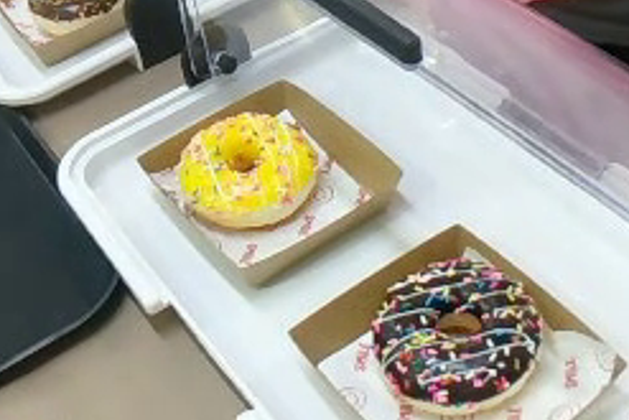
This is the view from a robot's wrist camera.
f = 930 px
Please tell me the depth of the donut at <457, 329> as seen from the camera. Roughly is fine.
19 inches

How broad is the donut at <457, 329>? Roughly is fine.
4 inches

